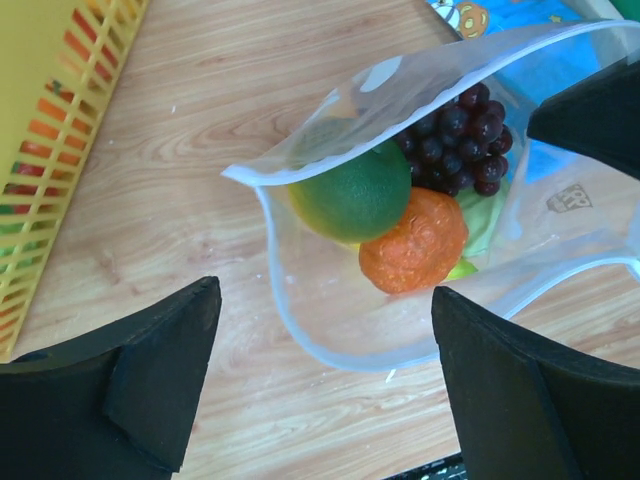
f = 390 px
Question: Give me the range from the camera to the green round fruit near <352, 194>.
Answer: It's 8.6 in away.

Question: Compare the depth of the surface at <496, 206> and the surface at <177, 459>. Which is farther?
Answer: The surface at <496, 206>, I'd say.

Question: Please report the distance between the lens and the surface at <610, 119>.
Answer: I'd say 5.5 in.

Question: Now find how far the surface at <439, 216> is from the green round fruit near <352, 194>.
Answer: 2.6 in

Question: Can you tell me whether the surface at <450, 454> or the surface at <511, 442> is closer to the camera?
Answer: Pretty sure it's the surface at <511, 442>.

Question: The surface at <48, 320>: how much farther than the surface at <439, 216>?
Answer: 4.3 in behind.

